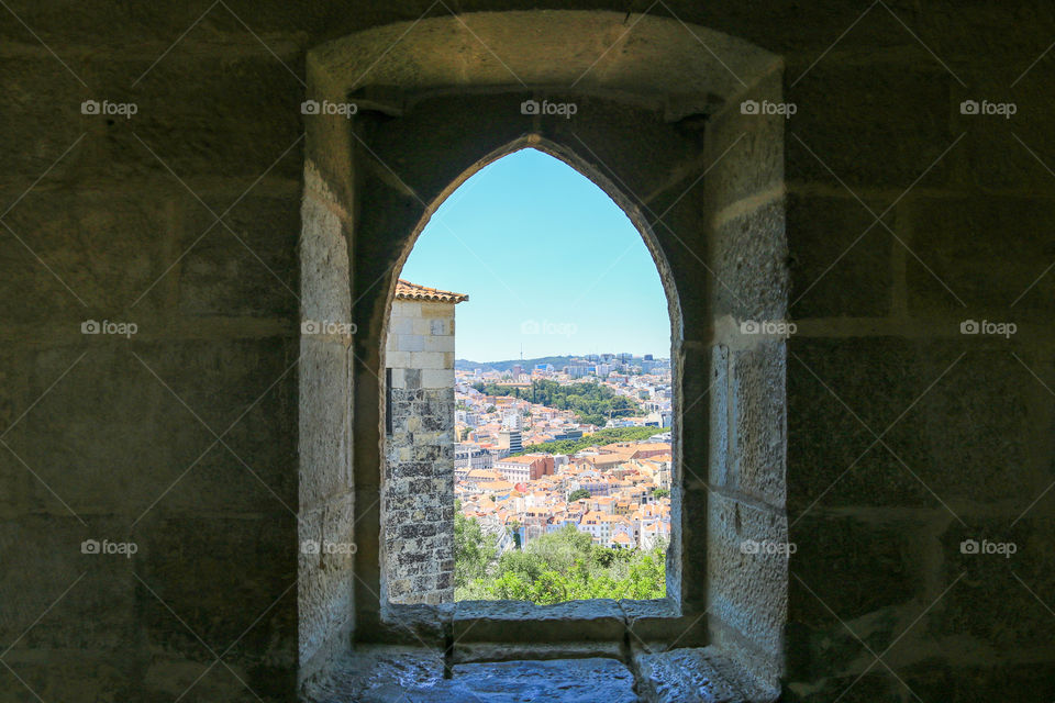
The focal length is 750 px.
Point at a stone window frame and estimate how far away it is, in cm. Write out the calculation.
Pixel: (701, 297)
Edge pixels: (503, 17), (630, 637)
Apparent size = √((630 - 503)² + (637 - 17)²) = 633 px
True size ≈ 230.0 cm
Depth = focal length × true size / apparent size = 750 × 230.0 / 633 = 272.5 cm
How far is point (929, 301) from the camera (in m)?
2.448
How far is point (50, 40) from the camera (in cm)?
244.5
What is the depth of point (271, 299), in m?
2.423
